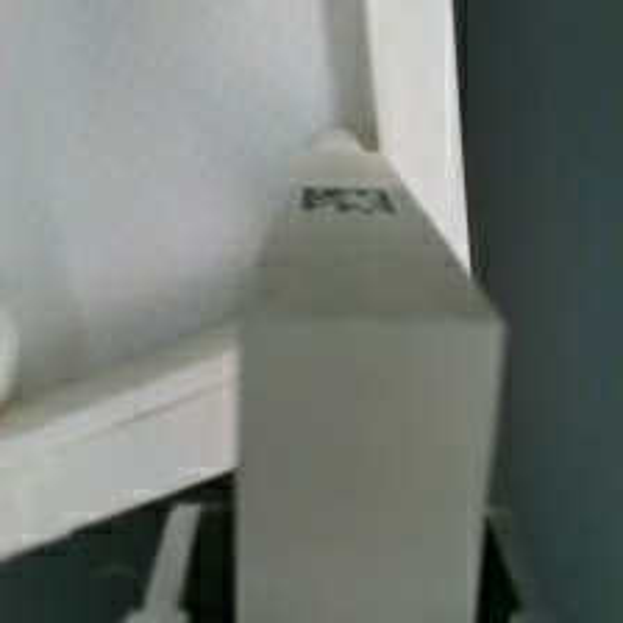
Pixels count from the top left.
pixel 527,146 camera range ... 183 mm
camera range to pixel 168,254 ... 194 mm
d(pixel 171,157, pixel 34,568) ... 143 mm
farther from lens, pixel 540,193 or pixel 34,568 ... Pixel 34,568
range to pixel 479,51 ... 177 mm
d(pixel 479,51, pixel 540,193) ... 43 mm
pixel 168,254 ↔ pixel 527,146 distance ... 155 mm
